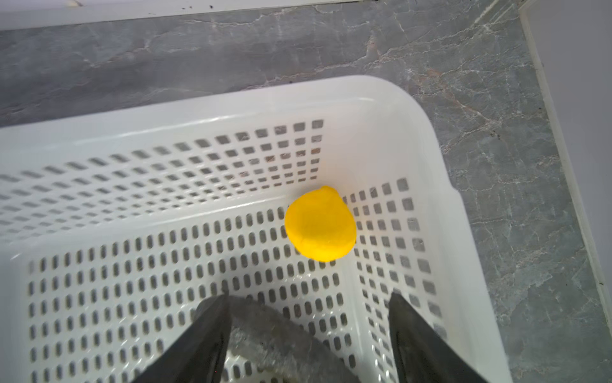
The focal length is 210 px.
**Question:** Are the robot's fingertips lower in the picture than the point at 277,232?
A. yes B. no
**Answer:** A

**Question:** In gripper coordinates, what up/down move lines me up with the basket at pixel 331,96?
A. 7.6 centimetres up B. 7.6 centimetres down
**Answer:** A

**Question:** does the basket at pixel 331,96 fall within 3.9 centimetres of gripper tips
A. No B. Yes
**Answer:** A

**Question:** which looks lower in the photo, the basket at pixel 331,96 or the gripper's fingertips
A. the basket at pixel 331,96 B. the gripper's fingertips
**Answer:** B

